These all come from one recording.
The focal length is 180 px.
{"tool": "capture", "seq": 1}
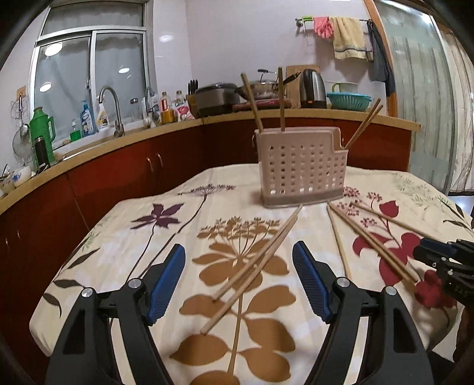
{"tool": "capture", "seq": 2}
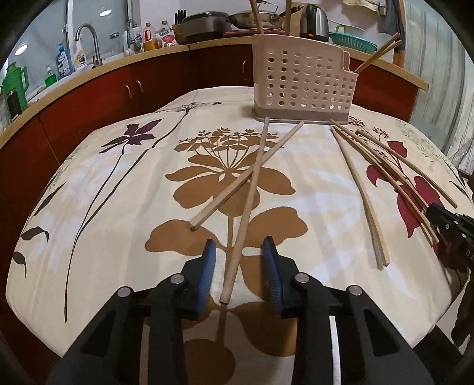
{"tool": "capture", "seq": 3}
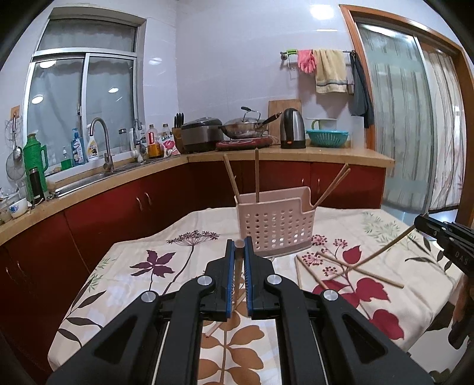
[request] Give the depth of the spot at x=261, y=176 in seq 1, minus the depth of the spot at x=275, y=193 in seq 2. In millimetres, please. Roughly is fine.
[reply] 182 mm
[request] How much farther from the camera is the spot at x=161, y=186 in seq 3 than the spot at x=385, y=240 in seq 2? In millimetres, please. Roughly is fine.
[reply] 793 mm
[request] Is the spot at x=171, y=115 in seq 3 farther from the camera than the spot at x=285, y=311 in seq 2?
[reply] Yes
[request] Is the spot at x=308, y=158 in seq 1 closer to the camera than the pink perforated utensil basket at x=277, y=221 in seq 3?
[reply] Yes
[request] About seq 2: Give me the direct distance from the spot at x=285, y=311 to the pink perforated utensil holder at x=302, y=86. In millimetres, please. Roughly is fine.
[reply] 284 mm
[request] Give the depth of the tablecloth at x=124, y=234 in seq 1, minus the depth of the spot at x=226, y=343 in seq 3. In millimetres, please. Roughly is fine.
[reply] 102 mm
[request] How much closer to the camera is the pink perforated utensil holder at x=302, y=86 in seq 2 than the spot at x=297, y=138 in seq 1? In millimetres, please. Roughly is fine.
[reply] 61 mm
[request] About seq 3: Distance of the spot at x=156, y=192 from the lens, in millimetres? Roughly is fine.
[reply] 882 mm
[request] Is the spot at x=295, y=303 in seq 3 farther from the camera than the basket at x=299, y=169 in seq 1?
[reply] No
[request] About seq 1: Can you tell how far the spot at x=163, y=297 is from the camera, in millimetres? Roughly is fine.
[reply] 75 mm
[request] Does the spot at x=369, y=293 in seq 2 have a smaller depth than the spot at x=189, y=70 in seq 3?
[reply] Yes
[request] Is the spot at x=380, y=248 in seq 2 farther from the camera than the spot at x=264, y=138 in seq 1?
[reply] No
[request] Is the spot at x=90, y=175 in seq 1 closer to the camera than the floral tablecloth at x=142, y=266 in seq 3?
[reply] No
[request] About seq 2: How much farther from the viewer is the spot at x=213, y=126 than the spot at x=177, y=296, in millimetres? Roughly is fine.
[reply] 204 mm
